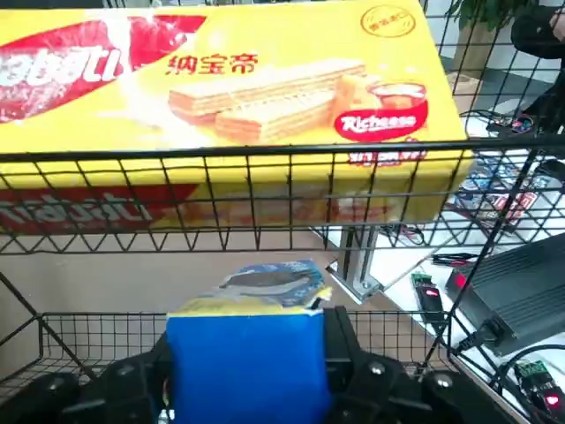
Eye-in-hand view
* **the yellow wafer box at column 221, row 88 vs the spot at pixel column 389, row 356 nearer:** The yellow wafer box at column 221, row 88.
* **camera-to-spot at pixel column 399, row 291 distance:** 544 mm.
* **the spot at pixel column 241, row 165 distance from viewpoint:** 104 mm.
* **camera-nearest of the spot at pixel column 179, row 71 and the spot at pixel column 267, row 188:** The spot at pixel column 267, row 188.
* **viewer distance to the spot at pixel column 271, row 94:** 124 mm.
